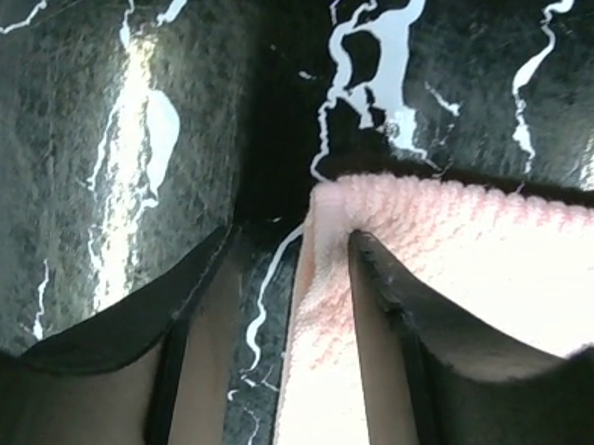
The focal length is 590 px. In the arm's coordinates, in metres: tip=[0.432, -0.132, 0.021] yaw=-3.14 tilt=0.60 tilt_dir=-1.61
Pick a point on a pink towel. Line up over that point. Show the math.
Pink towel: pixel (567, 279)
Going straight down, the gripper lands at: (294, 235)
Error right in the image ≈ 0.073 m
Error up in the image ≈ -0.009 m
Image right, in the arm's axes = (cos(yaw), sin(yaw)) = (cos(-3.14), sin(-3.14)) = (-1.000, -0.002)
Image up, in the arm's axes = (-sin(yaw), cos(yaw)) = (0.002, -1.000)
Move = error right * image right + error up * image up = 0.073 * (-1.000, -0.002) + (-0.009) * (0.002, -1.000) = (-0.073, 0.009) m
Goal = tip + move = (0.432, -0.132) + (-0.073, 0.009) = (0.359, -0.123) m
Length of the move = sqrt((-0.073)^2 + 0.009^2) = 0.074 m
Lined up before the move (within 0.02 m)? 0.074 >= 0.02, so no
